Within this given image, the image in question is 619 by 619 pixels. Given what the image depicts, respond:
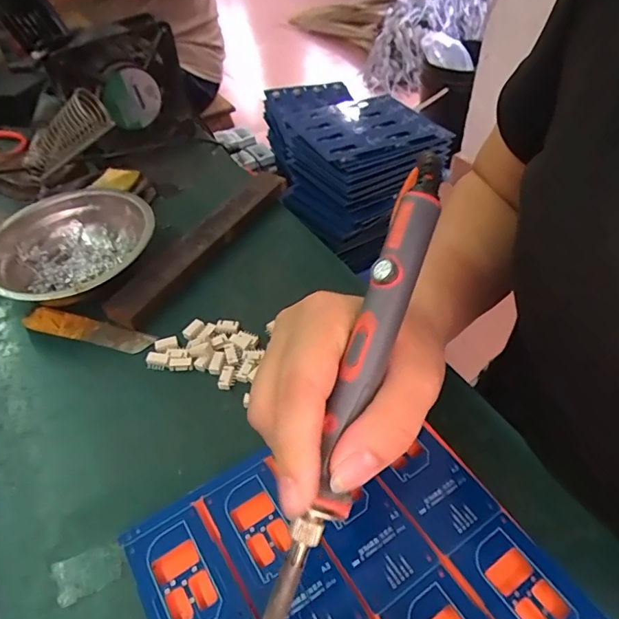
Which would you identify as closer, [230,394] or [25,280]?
[230,394]

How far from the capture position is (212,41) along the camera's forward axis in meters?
1.195

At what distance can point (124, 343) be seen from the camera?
13.60 inches

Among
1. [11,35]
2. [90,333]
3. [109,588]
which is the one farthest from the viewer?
[11,35]

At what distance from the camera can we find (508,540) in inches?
8.79

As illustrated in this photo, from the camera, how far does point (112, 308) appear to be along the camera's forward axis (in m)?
0.351

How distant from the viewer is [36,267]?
1.307 feet

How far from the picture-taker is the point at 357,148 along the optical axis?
0.692 metres

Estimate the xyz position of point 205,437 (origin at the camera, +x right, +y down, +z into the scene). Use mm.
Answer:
(-63, 78, 293)

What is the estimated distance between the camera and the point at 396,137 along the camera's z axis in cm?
71.5

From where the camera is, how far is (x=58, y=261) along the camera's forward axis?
15.77 inches

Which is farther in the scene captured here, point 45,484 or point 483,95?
point 483,95

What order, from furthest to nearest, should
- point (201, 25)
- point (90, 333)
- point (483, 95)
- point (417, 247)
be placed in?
point (483, 95)
point (201, 25)
point (90, 333)
point (417, 247)

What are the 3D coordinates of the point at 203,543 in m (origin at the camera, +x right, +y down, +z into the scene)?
(-0.050, 0.110, 0.227)

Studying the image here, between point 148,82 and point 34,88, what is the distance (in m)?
0.186

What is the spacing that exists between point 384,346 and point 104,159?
42.1cm

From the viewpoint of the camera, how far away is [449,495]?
23.8cm

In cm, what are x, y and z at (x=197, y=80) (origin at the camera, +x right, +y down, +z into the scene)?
(-27.8, -56.9, 119.7)

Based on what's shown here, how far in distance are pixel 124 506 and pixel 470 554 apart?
181 mm

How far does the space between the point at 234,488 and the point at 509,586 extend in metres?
0.135

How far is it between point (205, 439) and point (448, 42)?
178.5cm

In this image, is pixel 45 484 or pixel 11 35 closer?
pixel 45 484

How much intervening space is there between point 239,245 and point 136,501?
0.221 meters
